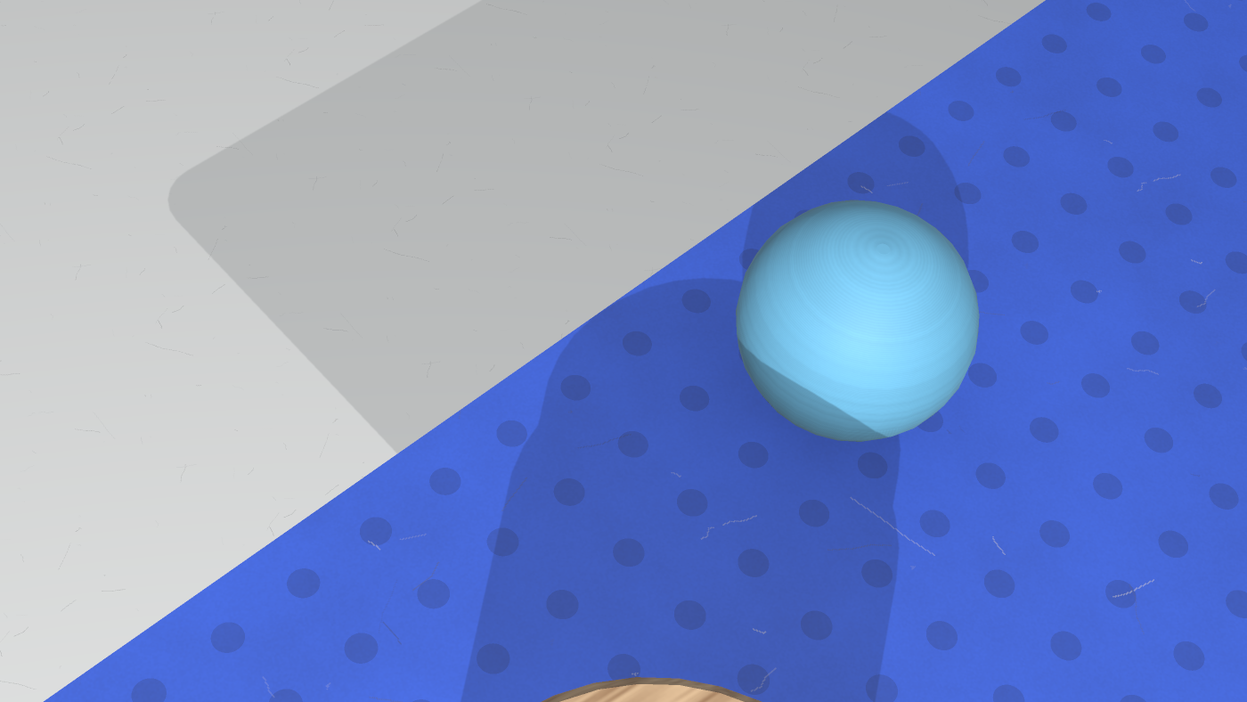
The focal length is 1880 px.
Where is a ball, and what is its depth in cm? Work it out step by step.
Position in the image: (857, 321)
Opposite edges: (740, 291), (974, 350)
Size in pixels = sqrt((974 - 740)^2 + (350 - 291)^2) = 241 px
Real size: about 5.5 cm
Distance from the camera = focal length * real size / size in pixels = 1880 * 5.5 / 241 = 42.9 cm
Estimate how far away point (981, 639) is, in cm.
43.3
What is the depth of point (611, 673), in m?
0.418
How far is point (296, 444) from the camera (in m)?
1.224
